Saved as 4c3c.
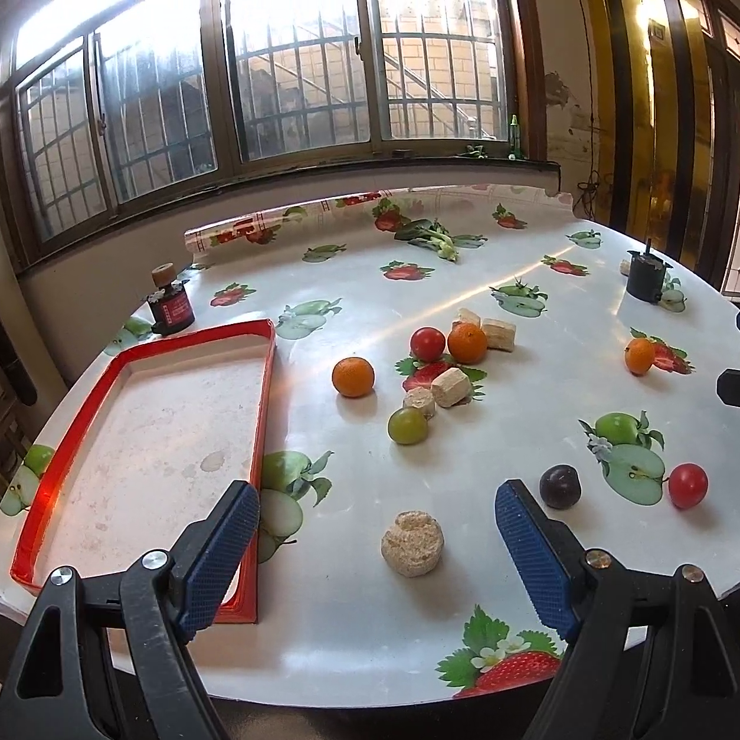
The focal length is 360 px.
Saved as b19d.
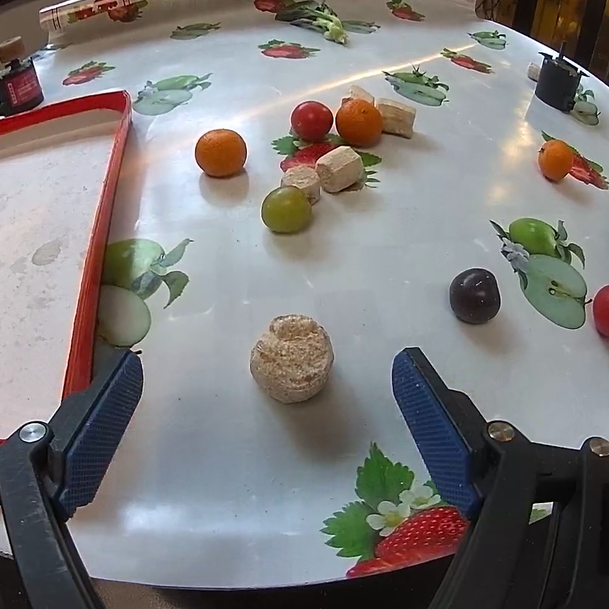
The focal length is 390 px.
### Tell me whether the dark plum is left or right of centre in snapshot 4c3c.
right

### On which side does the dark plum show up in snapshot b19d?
right

